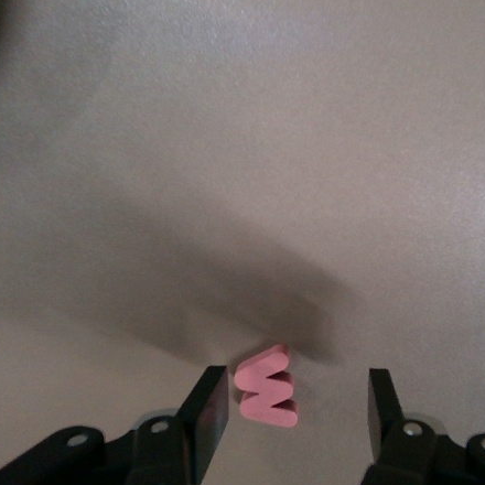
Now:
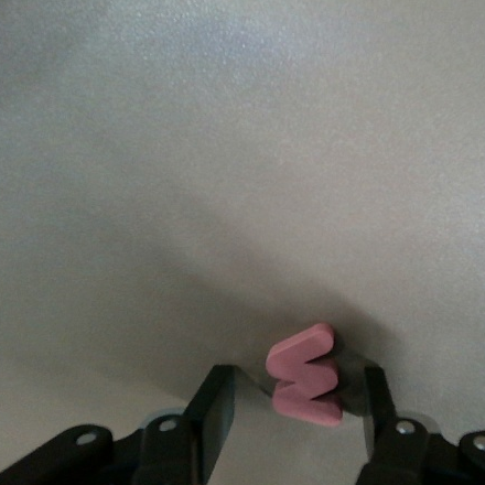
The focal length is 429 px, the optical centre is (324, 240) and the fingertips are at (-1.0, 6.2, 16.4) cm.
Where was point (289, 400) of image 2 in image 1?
[253, 407]
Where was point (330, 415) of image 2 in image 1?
[287, 418]
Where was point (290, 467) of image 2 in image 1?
[255, 461]
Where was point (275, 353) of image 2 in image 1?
[242, 368]
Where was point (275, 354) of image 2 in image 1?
[242, 369]
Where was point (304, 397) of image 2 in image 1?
[266, 404]
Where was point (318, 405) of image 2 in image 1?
[277, 410]
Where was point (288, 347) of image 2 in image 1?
[252, 364]
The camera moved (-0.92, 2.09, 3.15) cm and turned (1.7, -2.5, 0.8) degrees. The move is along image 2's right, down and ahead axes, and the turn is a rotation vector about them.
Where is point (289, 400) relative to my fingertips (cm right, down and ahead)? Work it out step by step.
In image 1: (253, 407)
Lens distortion: small
Without the rotation = (253, 407) rotated by (-1.7, 2.5, -0.8) degrees = (274, 422)
Disparity in y = 422 − 400 = 22 px
Pixels from centre = 422 − 240 = 182 px
Depth = (focal length × move down − pixels from centre × move ahead) / disparity = (429 × 2.09 − 182 × 3.15) / 22 = (896.61 − 573.3) / 22 = 323.31 / 22 = 14.7 cm
Right of the camera = (x − centre x) × depth / focal length = (289 − 324) × 14.7 / 429 = -1.2 cm
Down from the camera = (y − centre y) × depth / focal length = (400 − 240) × 14.7 / 429 = 5.5 cm
From the fingertips = (right, down, depth) − fingertips = (-1.2, 5.5, 14.7) − (-1.0, 6.2, 16.4) = (-0.2, -0.7, -1.7) cm
Between the fingers? yes
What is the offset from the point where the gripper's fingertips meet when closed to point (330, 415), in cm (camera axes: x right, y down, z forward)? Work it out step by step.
In image 1: (287, 418)
Lens distortion: small
Without the rotation = (287, 418) rotated by (-1.7, 2.5, -0.8) degrees = (308, 433)
Disparity in x = 308 − 330 = -22 px
Pixels from centre = 308 − 324 = -16 px
Depth = (focal length × move right − pixels from centre × move ahead) / disparity = (429 × (-0.92) − (-16) × 3.15) / (-22) = (-394.68 − (-50.4)) / (-22) = -344.28 / (-22) = 15.6 cm
Right of the camera = (x − centre x) × depth / focal length = (330 − 324) × 15.6 / 429 = 0.2 cm
Down from the camera = (y − centre y) × depth / focal length = (415 − 240) × 15.6 / 429 = 6.4 cm
From the fingertips = (right, down, depth) − fingertips = (0.2, 6.4, 15.6) − (-1.0, 6.2, 16.4) = (1.2, 0.2, -0.8) cm
Between the fingers? yes
